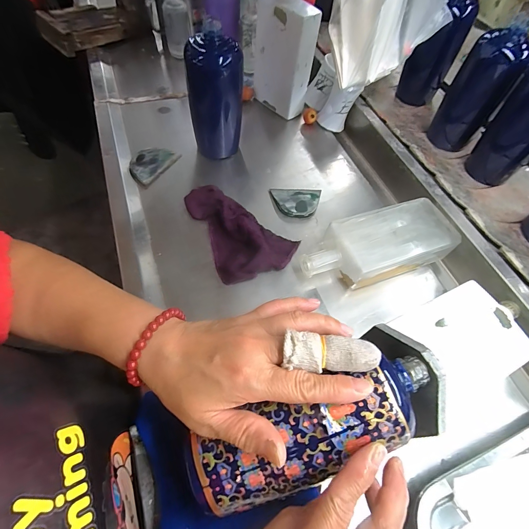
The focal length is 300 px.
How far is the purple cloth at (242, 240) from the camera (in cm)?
43.9
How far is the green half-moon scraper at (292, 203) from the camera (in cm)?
48.6
